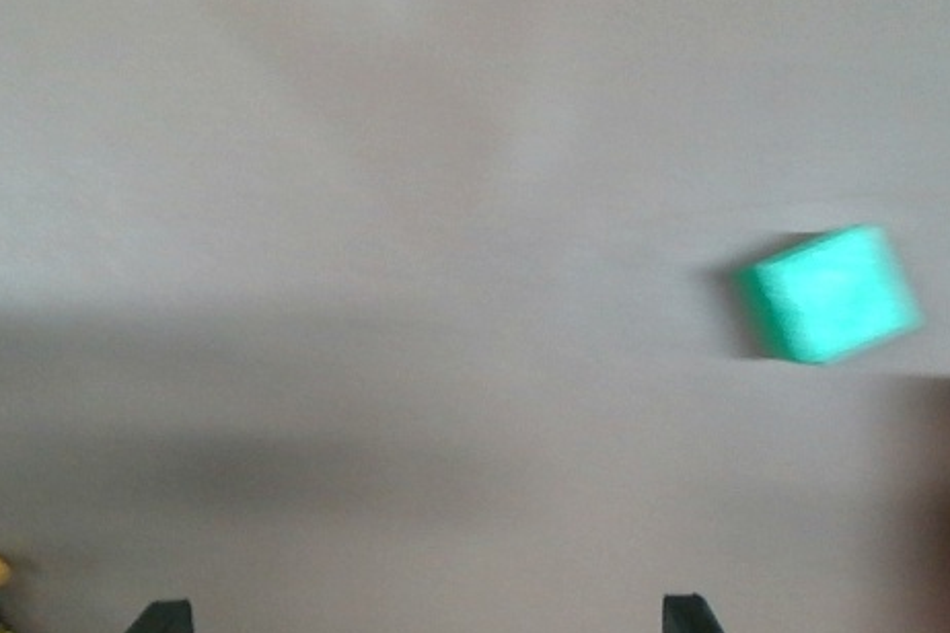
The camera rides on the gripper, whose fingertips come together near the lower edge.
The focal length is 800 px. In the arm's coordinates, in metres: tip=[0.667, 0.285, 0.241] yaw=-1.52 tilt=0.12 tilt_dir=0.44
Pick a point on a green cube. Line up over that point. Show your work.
Green cube: pixel (831, 296)
Spot straight below the gripper: (477, 437)
Offset right in the picture ≈ 0.157 m
Offset up in the picture ≈ 0.065 m
Picture right, in the arm's axes = (cos(yaw), sin(yaw)) = (cos(-1.52), sin(-1.52)) = (0.051, -0.999)
Picture up, in the arm's axes = (-sin(yaw), cos(yaw)) = (0.999, 0.051)
Move = offset right * picture right + offset up * picture up = 0.157 * (0.051, -0.999) + 0.065 * (0.999, 0.051) = (0.073, -0.154) m
Goal = tip + move = (0.667, 0.285) + (0.073, -0.154) = (0.740, 0.131) m
Length of the move = sqrt(0.073^2 + (-0.154)^2) = 0.170 m
Lined up already (within 0.02 m)? 0.170 >= 0.02, so no
